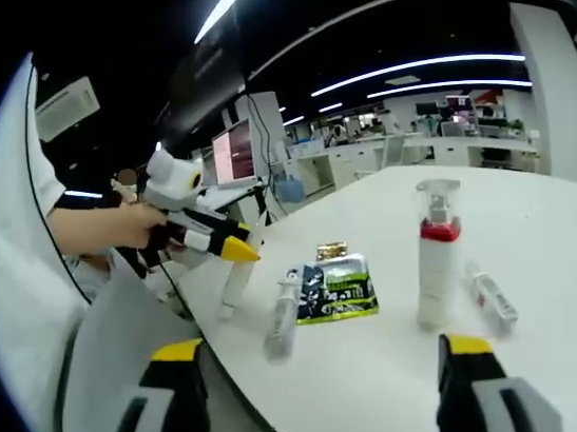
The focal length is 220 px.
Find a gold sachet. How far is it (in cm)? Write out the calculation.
Pixel: (332, 251)
Endpoints: (316, 253), (347, 248)
Size in the image = √((347 - 316)² + (253 - 248)²) = 31 px
Real size ≈ 6.4 cm
Distance from the camera = focal length × real size / size in the image = 220 × 6.4 / 31 = 45.4 cm
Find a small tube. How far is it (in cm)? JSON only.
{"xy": [494, 296], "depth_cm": 19.7}
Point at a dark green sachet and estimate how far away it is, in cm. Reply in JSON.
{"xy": [339, 287], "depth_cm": 34.1}
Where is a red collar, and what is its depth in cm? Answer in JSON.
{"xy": [440, 232], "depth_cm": 17.6}
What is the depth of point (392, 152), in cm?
185.3
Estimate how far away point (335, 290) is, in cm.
33.5
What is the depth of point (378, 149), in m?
2.381
